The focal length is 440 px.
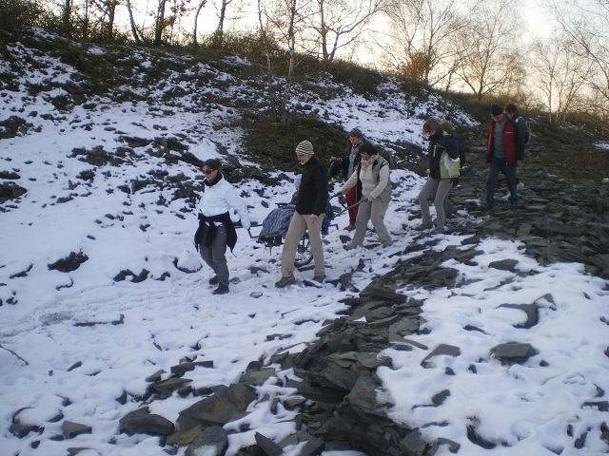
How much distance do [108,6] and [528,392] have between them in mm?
16062

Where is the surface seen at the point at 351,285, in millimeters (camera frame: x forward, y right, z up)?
(6676, 712, -871)

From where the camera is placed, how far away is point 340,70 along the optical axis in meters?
21.5

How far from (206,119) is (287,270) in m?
8.35

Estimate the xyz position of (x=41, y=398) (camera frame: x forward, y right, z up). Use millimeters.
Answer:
(4102, -2445, -1587)

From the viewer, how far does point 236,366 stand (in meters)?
4.66

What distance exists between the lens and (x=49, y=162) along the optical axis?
9359 mm

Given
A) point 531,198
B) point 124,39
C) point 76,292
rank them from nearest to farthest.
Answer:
point 76,292, point 531,198, point 124,39

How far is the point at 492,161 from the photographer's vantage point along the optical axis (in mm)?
8258

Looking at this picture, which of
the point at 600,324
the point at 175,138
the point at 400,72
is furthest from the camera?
the point at 400,72

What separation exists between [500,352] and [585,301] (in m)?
1.30

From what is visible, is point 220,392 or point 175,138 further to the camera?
point 175,138

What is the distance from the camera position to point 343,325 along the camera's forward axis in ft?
16.5

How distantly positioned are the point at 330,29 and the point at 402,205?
7.48 metres

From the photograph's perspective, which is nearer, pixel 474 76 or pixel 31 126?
pixel 31 126

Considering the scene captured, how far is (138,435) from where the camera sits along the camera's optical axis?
362 centimetres

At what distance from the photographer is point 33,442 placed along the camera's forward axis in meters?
3.52

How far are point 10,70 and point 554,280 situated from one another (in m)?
13.8

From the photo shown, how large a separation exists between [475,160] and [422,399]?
1333cm

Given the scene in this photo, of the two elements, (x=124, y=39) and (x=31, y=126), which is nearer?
(x=31, y=126)

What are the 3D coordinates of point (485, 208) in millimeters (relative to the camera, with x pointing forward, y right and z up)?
(8922, 3664, 394)

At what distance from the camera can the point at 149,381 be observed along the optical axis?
442 cm

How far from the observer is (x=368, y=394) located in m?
3.38
